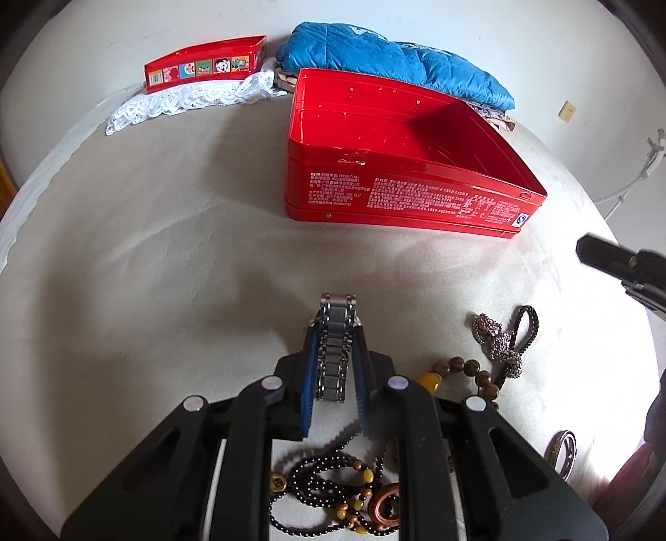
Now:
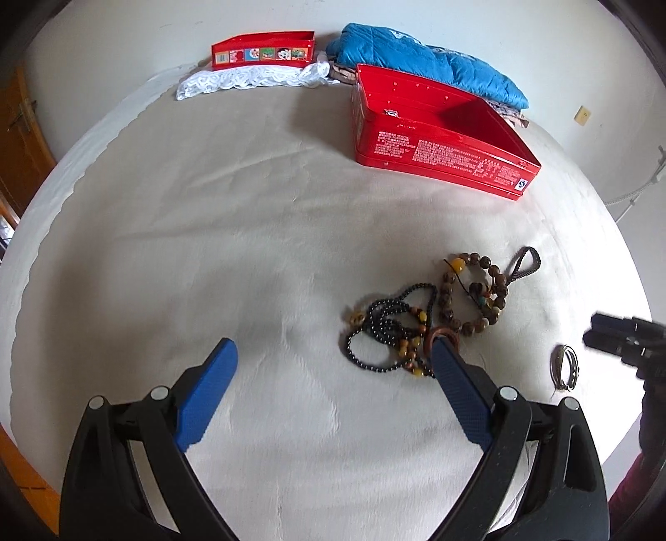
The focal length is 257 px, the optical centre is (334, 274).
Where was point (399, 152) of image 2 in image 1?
[346, 199]
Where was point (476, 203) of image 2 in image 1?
[460, 260]
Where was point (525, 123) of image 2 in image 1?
[511, 126]
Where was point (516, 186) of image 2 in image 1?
[514, 223]
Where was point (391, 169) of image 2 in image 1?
[338, 221]
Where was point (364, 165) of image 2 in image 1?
[296, 220]
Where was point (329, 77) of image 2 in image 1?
[275, 88]
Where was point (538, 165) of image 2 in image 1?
[543, 195]
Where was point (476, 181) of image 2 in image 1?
[460, 224]
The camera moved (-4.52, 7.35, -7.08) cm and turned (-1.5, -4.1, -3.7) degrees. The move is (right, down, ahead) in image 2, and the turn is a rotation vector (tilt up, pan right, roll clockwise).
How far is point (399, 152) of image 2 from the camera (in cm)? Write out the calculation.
In image 1: (346, 199)
Lens distortion: too large to triangulate
Depth by eye ≈ 24.9 cm
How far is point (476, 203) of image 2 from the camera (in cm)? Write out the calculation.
In image 1: (460, 260)
Lens distortion: too large to triangulate
Depth by eye ≈ 26.2 cm
